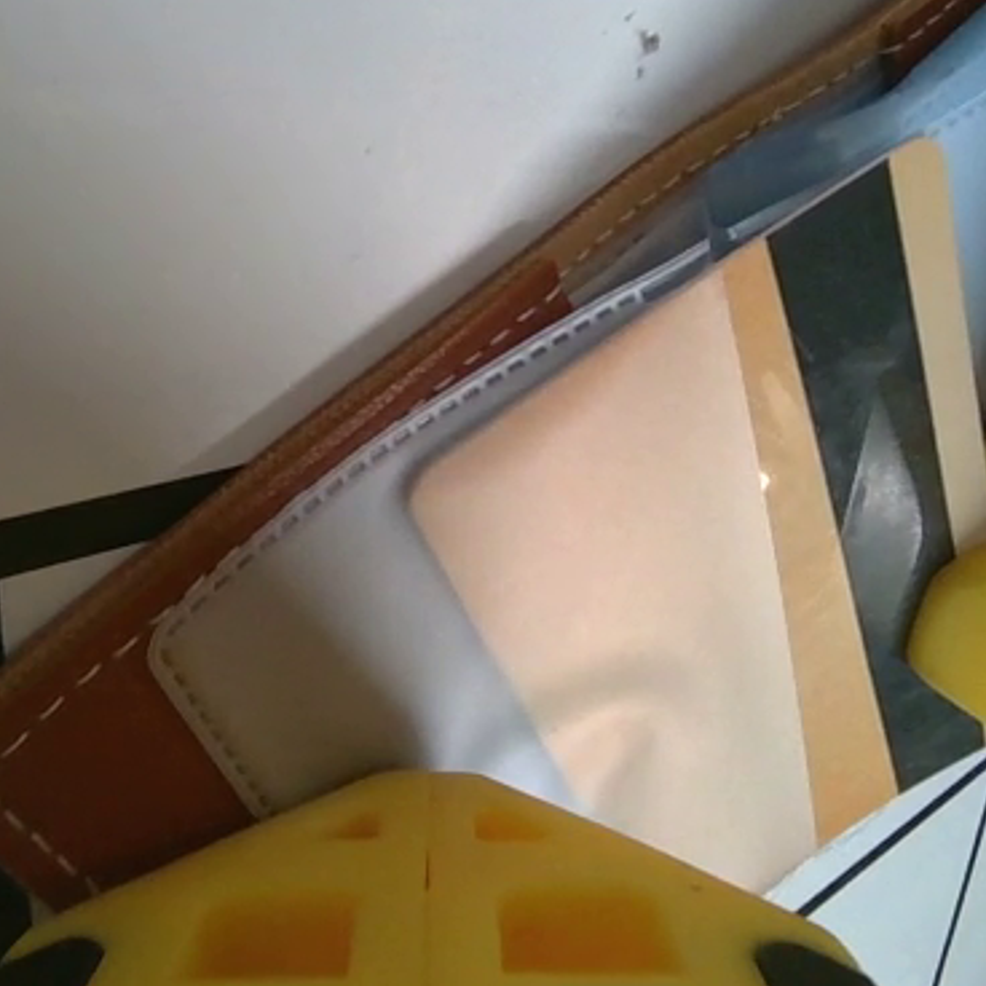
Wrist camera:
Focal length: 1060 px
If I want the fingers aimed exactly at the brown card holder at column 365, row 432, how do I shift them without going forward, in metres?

0.005 meters left, then 0.038 meters up.

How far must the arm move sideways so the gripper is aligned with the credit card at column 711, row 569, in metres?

0.026 meters right.

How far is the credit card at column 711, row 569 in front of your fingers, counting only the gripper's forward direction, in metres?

0.015 meters.

